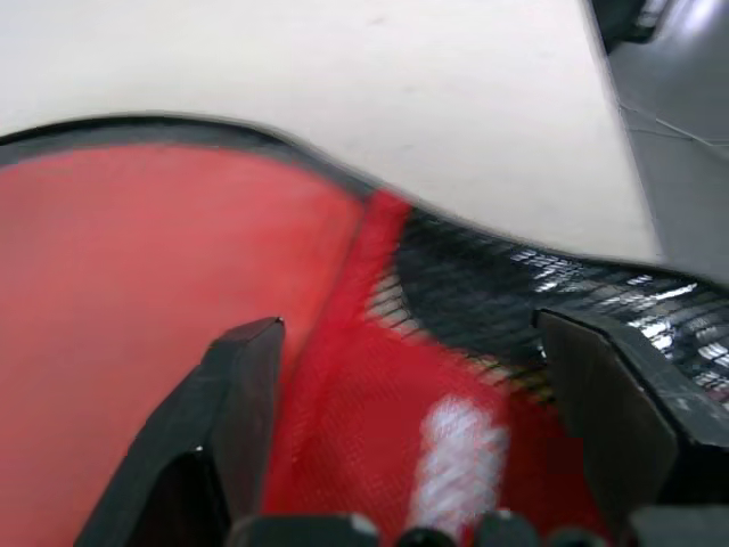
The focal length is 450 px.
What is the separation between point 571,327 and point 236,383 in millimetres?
64

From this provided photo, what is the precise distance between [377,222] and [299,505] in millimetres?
74

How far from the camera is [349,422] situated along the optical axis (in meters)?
0.10

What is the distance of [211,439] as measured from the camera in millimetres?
61

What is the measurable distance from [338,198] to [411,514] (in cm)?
8.9

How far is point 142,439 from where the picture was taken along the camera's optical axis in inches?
2.41

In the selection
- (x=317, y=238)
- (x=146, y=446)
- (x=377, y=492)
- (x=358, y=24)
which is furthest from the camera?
(x=358, y=24)

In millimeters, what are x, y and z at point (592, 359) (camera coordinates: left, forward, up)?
(-41, 79, -15)

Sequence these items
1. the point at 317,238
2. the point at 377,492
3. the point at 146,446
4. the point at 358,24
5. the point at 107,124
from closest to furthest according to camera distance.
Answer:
the point at 146,446, the point at 377,492, the point at 317,238, the point at 107,124, the point at 358,24

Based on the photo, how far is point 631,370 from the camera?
0.228ft

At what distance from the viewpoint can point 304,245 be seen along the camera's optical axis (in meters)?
0.13

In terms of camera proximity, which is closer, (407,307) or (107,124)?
(407,307)

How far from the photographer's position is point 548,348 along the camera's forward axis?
0.10 meters

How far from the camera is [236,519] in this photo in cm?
6.6

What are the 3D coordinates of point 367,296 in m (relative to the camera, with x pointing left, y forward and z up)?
(-0.001, 0.114, -0.005)

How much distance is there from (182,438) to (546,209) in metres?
0.14

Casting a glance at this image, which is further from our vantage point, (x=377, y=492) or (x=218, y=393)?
(x=377, y=492)

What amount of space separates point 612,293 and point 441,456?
60 mm

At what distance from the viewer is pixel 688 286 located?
0.353 ft

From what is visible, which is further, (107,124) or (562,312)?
(107,124)

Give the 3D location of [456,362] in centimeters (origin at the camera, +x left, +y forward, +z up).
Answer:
(-2.1, 10.4, -2.0)

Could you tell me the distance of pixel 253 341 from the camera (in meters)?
0.08

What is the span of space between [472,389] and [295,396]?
0.130 feet
